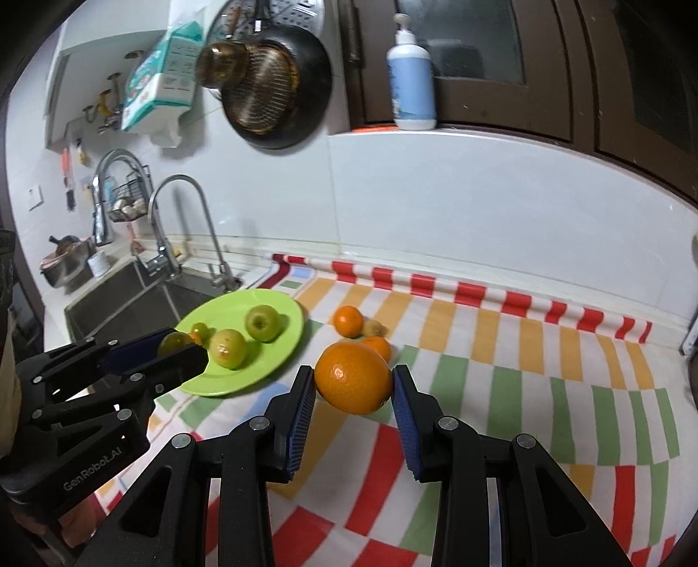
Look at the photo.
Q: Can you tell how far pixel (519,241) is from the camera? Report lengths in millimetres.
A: 320 mm
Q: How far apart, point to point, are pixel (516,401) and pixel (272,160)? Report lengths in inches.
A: 20.4 in
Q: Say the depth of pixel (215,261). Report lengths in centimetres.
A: 61.9 cm
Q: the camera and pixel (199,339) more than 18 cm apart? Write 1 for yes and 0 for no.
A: 1
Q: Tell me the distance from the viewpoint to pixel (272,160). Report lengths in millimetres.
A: 420 mm
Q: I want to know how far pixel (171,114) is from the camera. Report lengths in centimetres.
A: 35.5 cm
